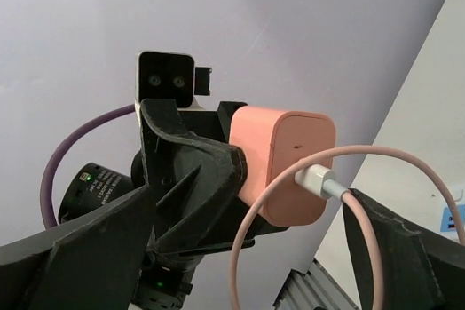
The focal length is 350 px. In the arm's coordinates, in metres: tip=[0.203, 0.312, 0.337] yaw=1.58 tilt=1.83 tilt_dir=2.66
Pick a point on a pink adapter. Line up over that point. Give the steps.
Pink adapter: pixel (273, 138)
Spot straight below the gripper: (248, 197)
Error right in the picture ~ 0.032 m
Error up in the picture ~ -0.018 m, ignoring height (the point only appears above the landing spot because of the viewpoint)
Picture right, in the arm's axes = (cos(yaw), sin(yaw)) = (cos(1.58), sin(1.58)) = (-0.009, 1.000)
Picture up, in the arm's axes = (-sin(yaw), cos(yaw)) = (-1.000, -0.009)
Move = error right * picture right + error up * picture up = 0.032 * (-0.009, 1.000) + (-0.018) * (-1.000, -0.009) = (0.018, 0.032) m
New position = tip + move = (0.203, 0.312) + (0.018, 0.032) = (0.221, 0.344) m
Length of the move = sqrt(0.018**2 + 0.032**2) = 0.037 m
Lined up before moving (within 0.02 m)? 0.037 >= 0.02, so no
